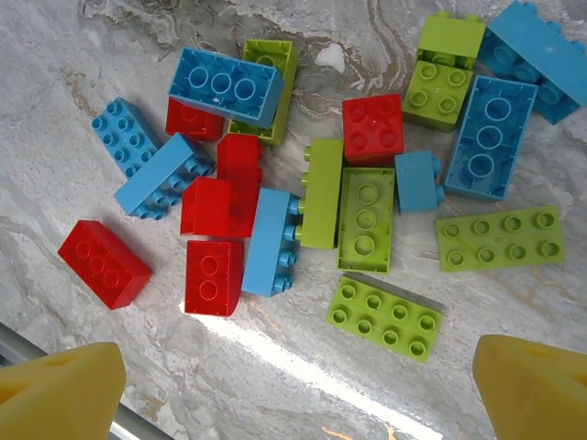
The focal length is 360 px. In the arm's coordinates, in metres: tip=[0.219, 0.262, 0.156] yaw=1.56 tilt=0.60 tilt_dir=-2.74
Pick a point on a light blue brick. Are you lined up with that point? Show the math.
Light blue brick: at (235, 89)
Going straight down, the gripper lands at: (355, 298)
Offset right in the image ~ -0.060 m
Offset up in the image ~ 0.124 m
Image right, in the arm's axes = (cos(yaw), sin(yaw)) = (cos(1.56), sin(1.56)) = (0.011, 1.000)
Image up, in the arm's axes = (-sin(yaw), cos(yaw)) = (-1.000, 0.011)
Move = offset right * image right + offset up * image up = -0.060 * (0.011, 1.000) + 0.124 * (-1.000, 0.011) = (-0.125, -0.059) m
Goal = tip + move = (0.219, 0.262) + (-0.125, -0.059) = (0.094, 0.203) m
Length of the move = sqrt((-0.125)**2 + (-0.059)**2) = 0.138 m
Lined up (within 0.02 m)? 0.138 >= 0.02, so no
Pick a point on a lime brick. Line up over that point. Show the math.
Lime brick: at (523, 237)
Going straight down, the gripper lands at: (355, 298)
Offset right in the image ~ 0.095 m
Offset up in the image ~ 0.034 m
Image right, in the arm's axes = (cos(yaw), sin(yaw)) = (cos(1.56), sin(1.56)) = (0.011, 1.000)
Image up, in the arm's axes = (-sin(yaw), cos(yaw)) = (-1.000, 0.011)
Move = offset right * image right + offset up * image up = 0.095 * (0.011, 1.000) + 0.034 * (-1.000, 0.011) = (-0.033, 0.095) m
Goal = tip + move = (0.219, 0.262) + (-0.033, 0.095) = (0.186, 0.357) m
Length of the move = sqrt((-0.033)**2 + 0.095**2) = 0.101 m
Already lined up (within 0.02 m)? 0.101 >= 0.02, so no
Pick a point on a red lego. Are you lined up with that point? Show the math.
Red lego: at (93, 251)
Going straight down, the gripper lands at: (355, 298)
Offset right in the image ~ -0.184 m
Offset up in the image ~ 0.033 m
Image right, in the arm's axes = (cos(yaw), sin(yaw)) = (cos(1.56), sin(1.56)) = (0.011, 1.000)
Image up, in the arm's axes = (-sin(yaw), cos(yaw)) = (-1.000, 0.011)
Move = offset right * image right + offset up * image up = -0.184 * (0.011, 1.000) + 0.033 * (-1.000, 0.011) = (-0.035, -0.184) m
Goal = tip + move = (0.219, 0.262) + (-0.035, -0.184) = (0.184, 0.078) m
Length of the move = sqrt((-0.035)**2 + (-0.184)**2) = 0.187 m
Lined up (within 0.02 m)? 0.187 >= 0.02, so no
